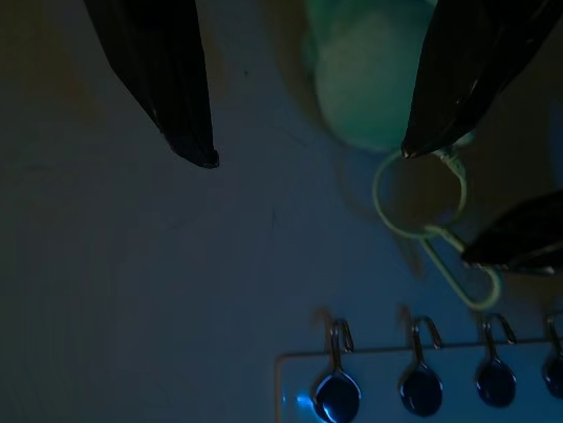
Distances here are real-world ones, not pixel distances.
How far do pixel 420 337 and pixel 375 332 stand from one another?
2.1cm

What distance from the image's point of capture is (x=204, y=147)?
0.10m

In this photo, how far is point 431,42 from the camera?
0.09m

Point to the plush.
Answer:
(368,70)

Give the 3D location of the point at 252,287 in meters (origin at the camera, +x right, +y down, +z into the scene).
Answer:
(-0.013, 0.034, 0.191)

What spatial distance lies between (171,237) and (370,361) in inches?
4.12

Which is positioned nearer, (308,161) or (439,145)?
(439,145)

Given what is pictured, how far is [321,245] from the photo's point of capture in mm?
195

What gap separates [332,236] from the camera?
19.5 centimetres

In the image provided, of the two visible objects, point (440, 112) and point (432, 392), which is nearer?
point (440, 112)

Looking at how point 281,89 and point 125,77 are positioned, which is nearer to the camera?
point 125,77

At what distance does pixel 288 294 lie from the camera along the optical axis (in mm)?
193

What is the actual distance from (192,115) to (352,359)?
0.14 metres

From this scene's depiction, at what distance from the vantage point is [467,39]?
0.08m

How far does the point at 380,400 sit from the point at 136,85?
0.17 m

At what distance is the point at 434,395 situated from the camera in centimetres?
19.2

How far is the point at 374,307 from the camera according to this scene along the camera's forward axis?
0.20 metres

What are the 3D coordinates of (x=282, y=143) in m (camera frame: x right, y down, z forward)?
(0.000, -0.031, 0.194)
